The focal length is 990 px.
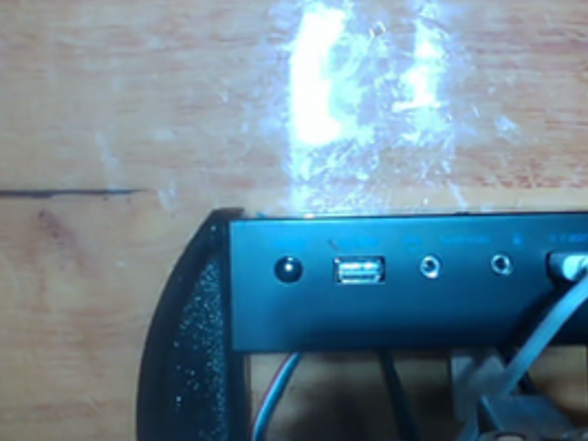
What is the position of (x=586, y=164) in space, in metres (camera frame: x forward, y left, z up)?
(0.386, -0.115, 0.022)

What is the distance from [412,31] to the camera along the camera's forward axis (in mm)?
388

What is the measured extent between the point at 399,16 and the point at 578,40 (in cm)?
7.1

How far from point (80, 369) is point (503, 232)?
18.1 centimetres

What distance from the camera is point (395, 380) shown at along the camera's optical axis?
1.269 ft

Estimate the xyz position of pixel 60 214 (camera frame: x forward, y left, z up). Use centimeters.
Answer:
(39.5, 9.1, 0.2)

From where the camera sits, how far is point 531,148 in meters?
0.387

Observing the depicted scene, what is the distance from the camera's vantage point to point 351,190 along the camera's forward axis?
1.280 ft

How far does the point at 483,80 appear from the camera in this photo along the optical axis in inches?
15.25

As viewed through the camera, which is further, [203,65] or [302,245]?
[203,65]

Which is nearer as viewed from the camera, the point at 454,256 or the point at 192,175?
the point at 454,256

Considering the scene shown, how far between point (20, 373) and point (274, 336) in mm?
134

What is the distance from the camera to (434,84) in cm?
38.8

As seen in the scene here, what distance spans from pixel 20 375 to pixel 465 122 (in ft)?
0.657

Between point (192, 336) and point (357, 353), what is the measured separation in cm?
6.5

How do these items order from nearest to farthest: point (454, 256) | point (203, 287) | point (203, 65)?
1. point (454, 256)
2. point (203, 287)
3. point (203, 65)

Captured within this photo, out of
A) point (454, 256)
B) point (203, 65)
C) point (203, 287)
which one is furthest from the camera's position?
point (203, 65)

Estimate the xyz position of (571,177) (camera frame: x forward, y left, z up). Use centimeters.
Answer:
(38.7, -10.9, 1.7)

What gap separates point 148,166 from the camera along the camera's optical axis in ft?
1.291

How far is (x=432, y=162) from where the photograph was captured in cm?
38.9

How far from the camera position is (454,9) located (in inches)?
15.25

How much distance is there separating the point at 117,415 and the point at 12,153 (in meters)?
0.110

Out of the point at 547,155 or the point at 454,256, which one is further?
the point at 547,155
